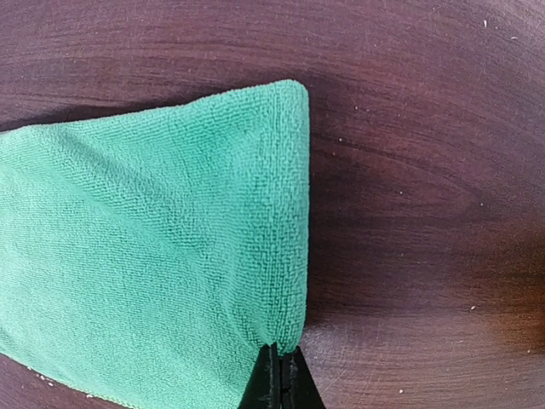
Between the surface at [202, 57] and the surface at [302, 163], the one more in the foreground is the surface at [302, 163].
Seen from the camera, the surface at [483, 124] lies at a depth of 0.119 meters.
Going straight from the surface at [483, 124] to the surface at [282, 130] covers 0.111 meters.
Relative to the camera, the surface at [110, 384] sits at a depth of 0.121 meters.
